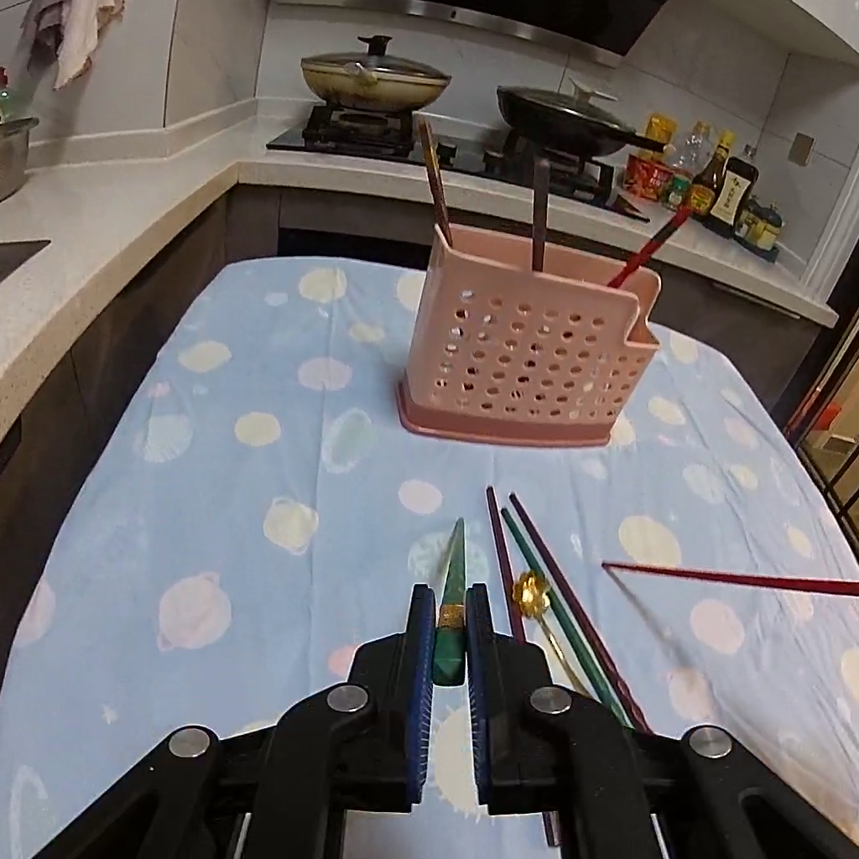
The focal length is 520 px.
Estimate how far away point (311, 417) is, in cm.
37.1
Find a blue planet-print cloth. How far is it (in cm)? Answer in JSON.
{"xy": [259, 519], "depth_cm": 29.8}
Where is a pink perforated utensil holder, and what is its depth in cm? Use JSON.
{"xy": [520, 356], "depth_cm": 35.1}
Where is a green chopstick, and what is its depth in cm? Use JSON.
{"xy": [595, 674], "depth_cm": 27.4}
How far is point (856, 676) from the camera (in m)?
0.31
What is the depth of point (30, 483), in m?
0.32
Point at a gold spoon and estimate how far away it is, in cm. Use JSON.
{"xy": [529, 591], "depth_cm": 29.8}
